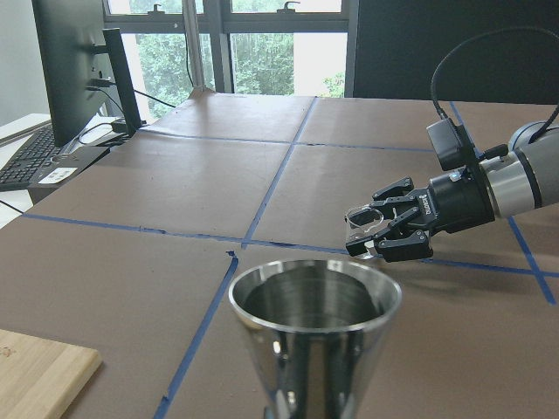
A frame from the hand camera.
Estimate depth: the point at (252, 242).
610 millimetres.
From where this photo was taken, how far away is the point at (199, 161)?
871 millimetres.
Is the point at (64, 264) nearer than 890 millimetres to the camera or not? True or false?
True.
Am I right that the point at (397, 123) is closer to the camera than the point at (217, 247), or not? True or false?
False.
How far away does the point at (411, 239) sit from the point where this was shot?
488 millimetres.
